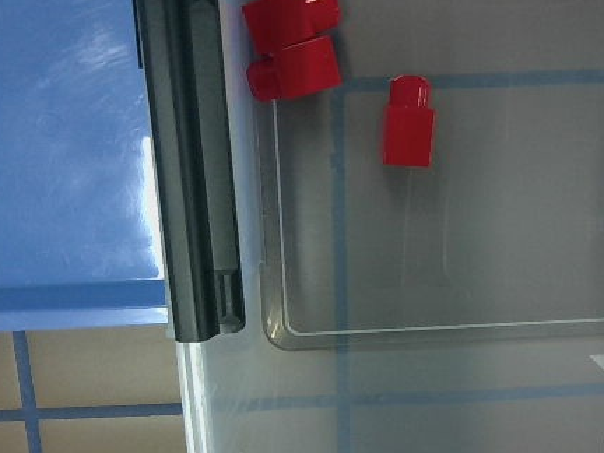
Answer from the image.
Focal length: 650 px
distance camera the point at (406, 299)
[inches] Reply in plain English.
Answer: 19.2 inches, roughly.
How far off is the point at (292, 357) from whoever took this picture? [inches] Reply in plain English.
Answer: 19.6 inches, roughly.
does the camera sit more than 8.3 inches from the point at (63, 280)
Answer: yes
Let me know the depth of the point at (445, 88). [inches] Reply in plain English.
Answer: The depth is 17.8 inches.
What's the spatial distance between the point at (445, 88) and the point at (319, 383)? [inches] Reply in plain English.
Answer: Close to 9.4 inches.
